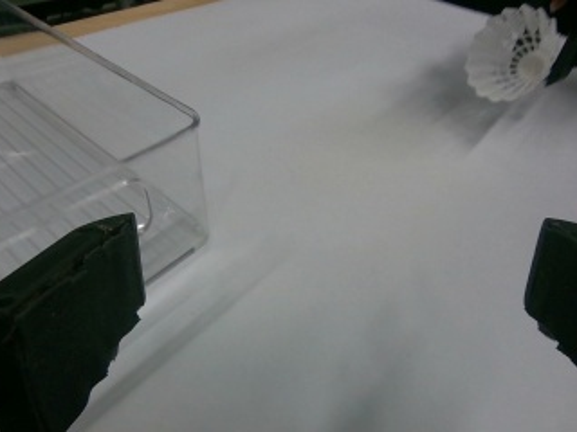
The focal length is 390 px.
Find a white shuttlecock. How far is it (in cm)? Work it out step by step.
Position in the image: (516, 45)
Edge pixels: (477, 36), (549, 69)
Apparent size = sqrt((549 - 477)^2 + (69 - 36)^2) = 79 px
Real size: about 6.3 cm
Distance = focal length * real size / apparent size = 390 * 6.3 / 79 = 31.1 cm
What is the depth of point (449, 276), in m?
0.22
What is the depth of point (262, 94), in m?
0.34
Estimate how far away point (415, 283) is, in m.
0.21
